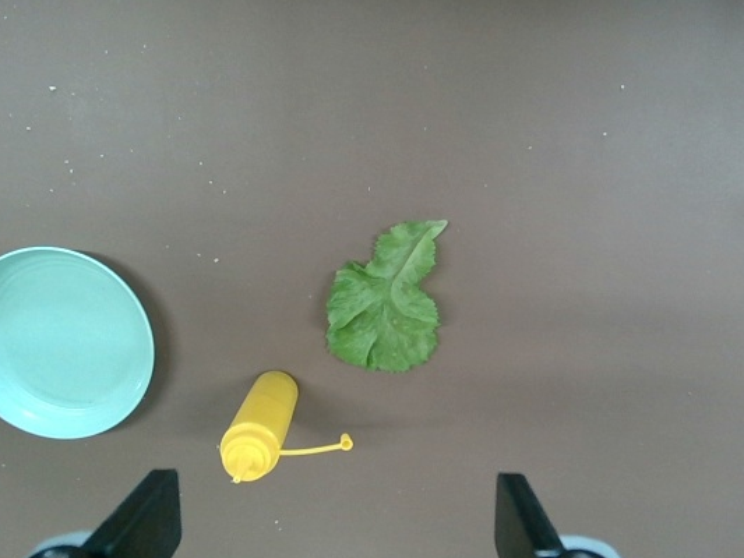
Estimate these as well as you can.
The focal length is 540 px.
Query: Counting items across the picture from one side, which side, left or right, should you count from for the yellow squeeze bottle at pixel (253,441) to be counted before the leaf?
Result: Left
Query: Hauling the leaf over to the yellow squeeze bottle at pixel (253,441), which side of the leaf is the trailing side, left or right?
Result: Right
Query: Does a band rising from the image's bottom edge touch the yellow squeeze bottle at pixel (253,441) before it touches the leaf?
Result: Yes
